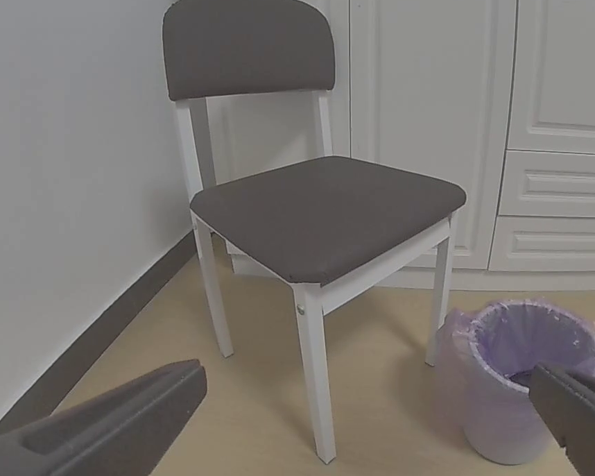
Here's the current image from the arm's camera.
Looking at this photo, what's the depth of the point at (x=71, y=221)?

81.8 cm

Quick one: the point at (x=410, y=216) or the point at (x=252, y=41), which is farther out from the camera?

the point at (x=252, y=41)

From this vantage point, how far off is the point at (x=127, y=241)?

102.1 cm

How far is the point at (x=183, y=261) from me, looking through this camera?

128.6 cm

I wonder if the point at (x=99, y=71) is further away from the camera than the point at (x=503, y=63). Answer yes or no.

yes

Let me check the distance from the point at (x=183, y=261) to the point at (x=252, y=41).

85.2 cm

